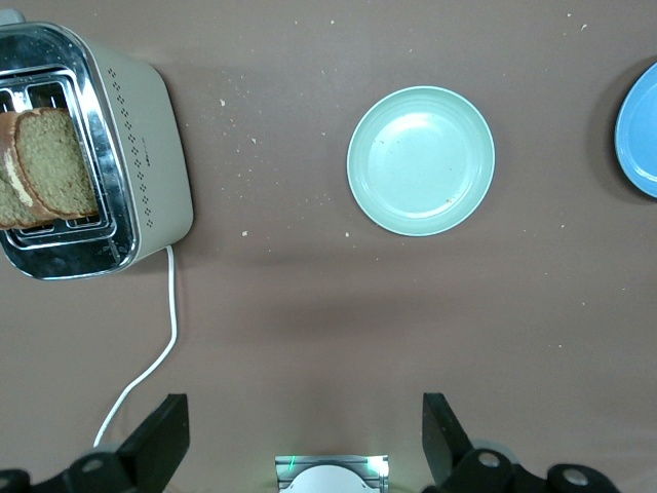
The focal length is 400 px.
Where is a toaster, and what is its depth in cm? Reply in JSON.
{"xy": [115, 98], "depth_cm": 40.4}
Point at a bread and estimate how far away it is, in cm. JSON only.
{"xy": [44, 166], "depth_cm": 37.1}
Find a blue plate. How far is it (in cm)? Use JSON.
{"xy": [421, 158], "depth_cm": 55.0}
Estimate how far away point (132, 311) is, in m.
0.627
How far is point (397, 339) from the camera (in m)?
0.624
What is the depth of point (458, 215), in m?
0.558
